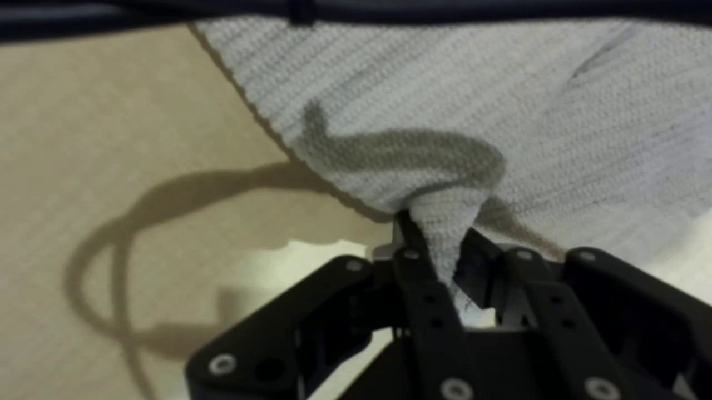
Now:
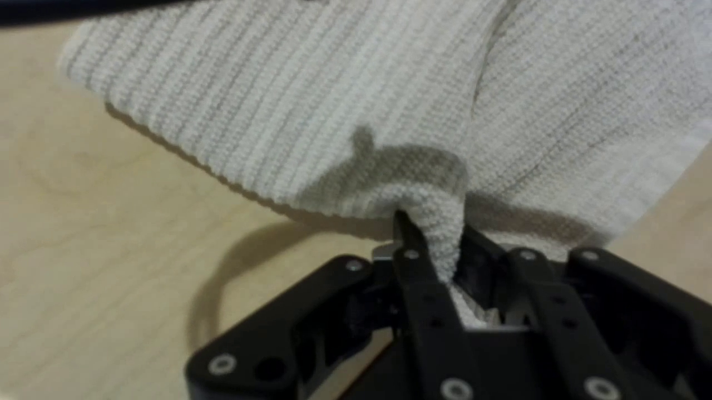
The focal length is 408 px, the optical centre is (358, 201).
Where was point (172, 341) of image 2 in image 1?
[28, 68]
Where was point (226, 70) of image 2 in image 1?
out of view
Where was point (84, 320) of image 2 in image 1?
out of view
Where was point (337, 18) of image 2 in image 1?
out of view
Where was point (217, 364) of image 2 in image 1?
on the gripper
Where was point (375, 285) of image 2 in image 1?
on the gripper
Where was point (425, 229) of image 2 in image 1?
moved
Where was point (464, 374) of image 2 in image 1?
on the gripper
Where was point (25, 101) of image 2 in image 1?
out of view
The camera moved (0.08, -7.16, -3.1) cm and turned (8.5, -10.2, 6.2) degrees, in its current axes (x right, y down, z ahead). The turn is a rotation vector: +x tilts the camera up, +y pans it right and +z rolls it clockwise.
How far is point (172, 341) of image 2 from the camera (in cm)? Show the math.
In image 1: (28, 68)
Lens distortion: small
Without the rotation = (28, 68) rotated by (-8.5, 10.2, -6.2) degrees = (134, 171)
Disparity in y = 171 - 341 = -170 px
Pixels from centre = 171 - 201 = -30 px
Depth = (focal length * move down - pixels from centre * move ahead) / disparity = (408 * (-7.16) - (-30) * (-3.1)) / (-170) = (-2921.28 - 93) / (-170) = -3014.28 / (-170) = 17.7 cm
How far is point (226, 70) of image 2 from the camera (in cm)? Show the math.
In image 1: out of view, so can't triangulate
Estimated depth ~ 14.7 cm
